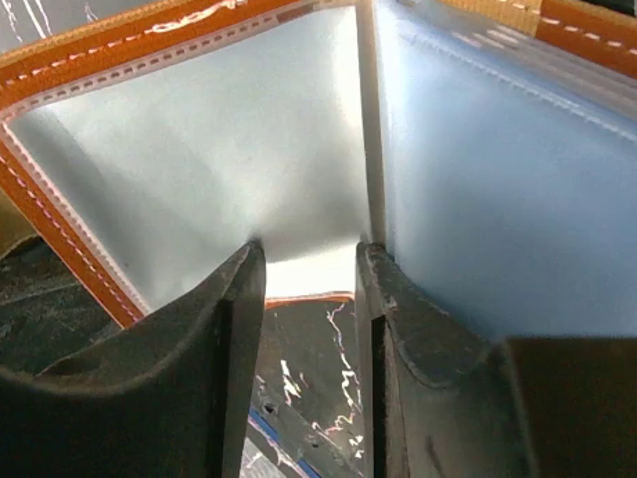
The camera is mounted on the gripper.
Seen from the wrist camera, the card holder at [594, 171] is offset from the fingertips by 4.2 cm right.
